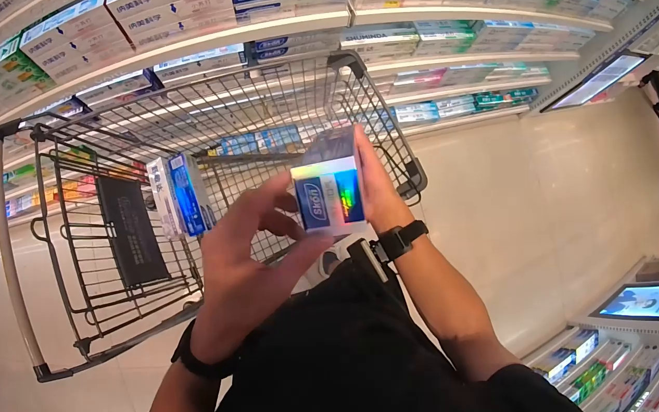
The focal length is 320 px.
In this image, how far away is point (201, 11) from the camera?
47.7 centimetres

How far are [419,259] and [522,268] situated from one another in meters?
1.408

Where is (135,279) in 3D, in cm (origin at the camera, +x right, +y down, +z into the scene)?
(-40.9, 16.6, 58.4)

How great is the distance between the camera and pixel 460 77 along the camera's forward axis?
105.6cm

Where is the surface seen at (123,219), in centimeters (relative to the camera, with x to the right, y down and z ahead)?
(-46.0, 3.9, 61.3)

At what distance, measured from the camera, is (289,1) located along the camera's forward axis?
523mm

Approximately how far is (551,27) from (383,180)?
967 mm

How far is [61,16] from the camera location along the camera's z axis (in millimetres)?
343

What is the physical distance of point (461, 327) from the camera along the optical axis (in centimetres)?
35.4

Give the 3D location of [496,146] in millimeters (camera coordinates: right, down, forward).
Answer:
(916, -306, 1558)

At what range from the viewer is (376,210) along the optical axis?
420 millimetres

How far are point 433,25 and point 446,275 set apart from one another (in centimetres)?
72.0

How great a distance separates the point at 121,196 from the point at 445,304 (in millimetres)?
697

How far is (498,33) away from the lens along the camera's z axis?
0.780 metres

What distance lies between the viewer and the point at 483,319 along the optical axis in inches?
13.91

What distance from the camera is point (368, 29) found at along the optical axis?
2.483 feet
